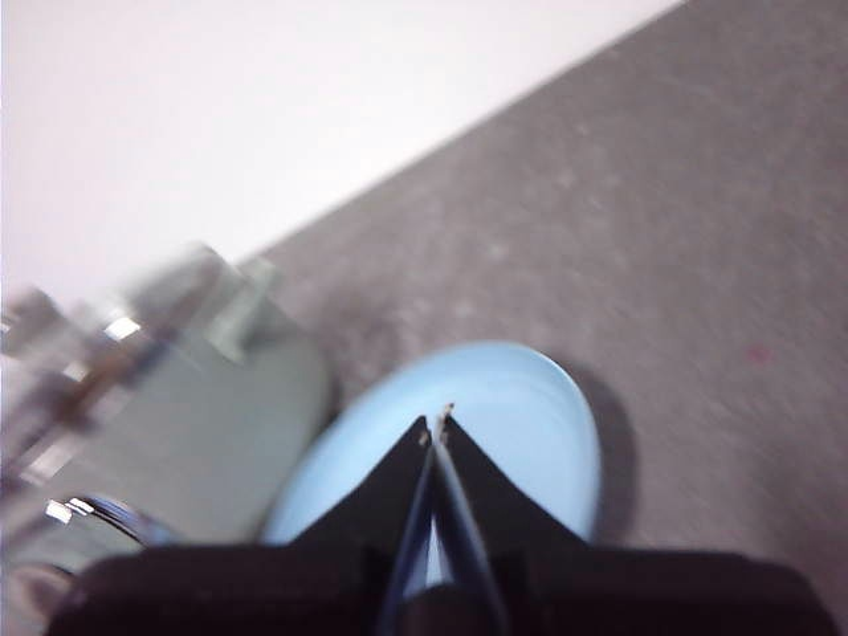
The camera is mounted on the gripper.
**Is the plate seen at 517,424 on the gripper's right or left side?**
right

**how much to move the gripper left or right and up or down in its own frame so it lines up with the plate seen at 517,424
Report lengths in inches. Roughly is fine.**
2 right / 4 down

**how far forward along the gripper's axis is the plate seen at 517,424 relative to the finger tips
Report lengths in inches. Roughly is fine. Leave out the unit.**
6

